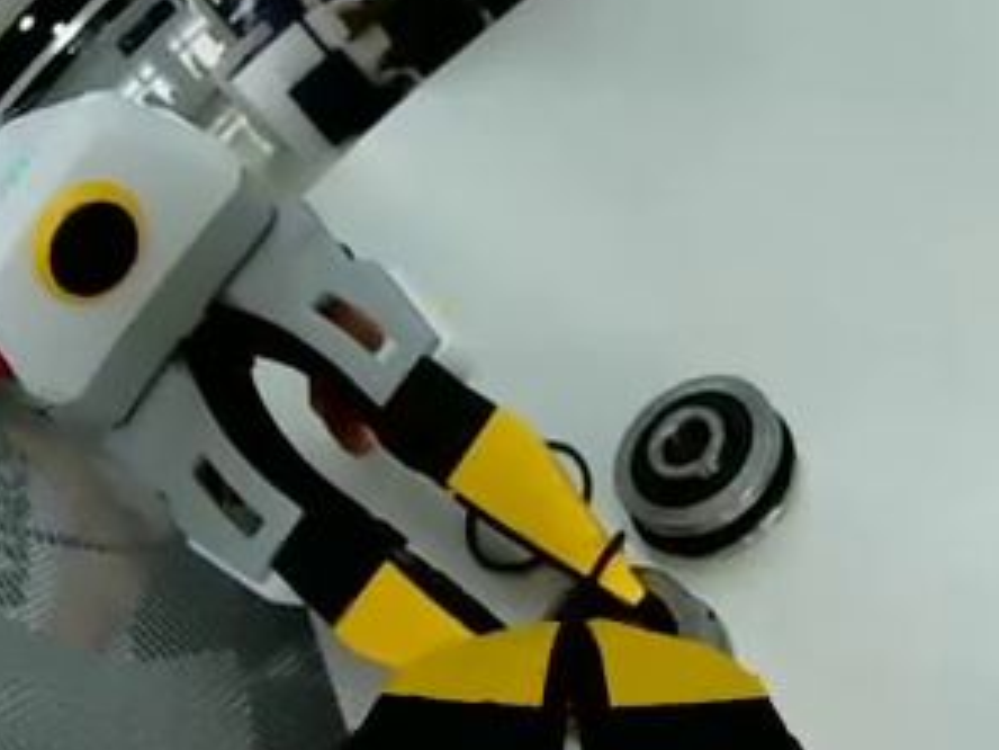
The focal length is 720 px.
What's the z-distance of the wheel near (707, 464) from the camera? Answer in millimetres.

153 mm

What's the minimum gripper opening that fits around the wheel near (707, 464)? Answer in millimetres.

42 mm

